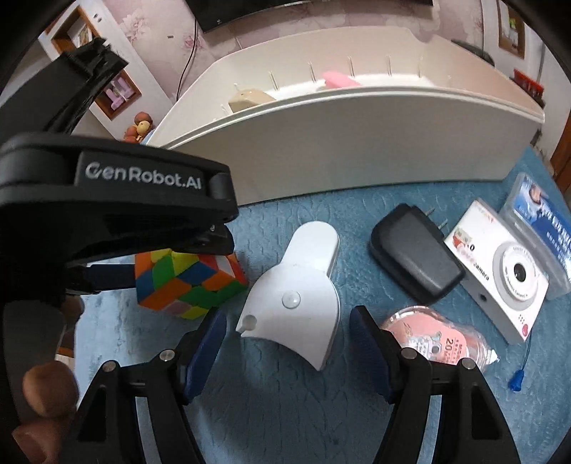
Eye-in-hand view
I want to know how far the black plug adapter at (x=414, y=257) is from the camera. [cm] Just the number.
Answer:
10.6
Judging from the image, how far is the black plug adapter at (x=414, y=257) from the wrapped pink packet at (x=439, y=339) in cm? Just the number.
Answer:
4.7
How far off is the cube at (x=186, y=282) from whoever took this picture in cm? Just the number.
Answer:
11.2
Which is farther from the spot the photo was taken from, the spot at (x=252, y=401) or the spot at (x=388, y=102)?
Answer:
spot at (x=252, y=401)
What distance separates the wrapped pink packet at (x=439, y=339) from the camera in cm? Just the number.
Answer:
8.8
Depth of the spot at (x=218, y=210) from the viewer in cm? Just the number.
Answer:
6.3
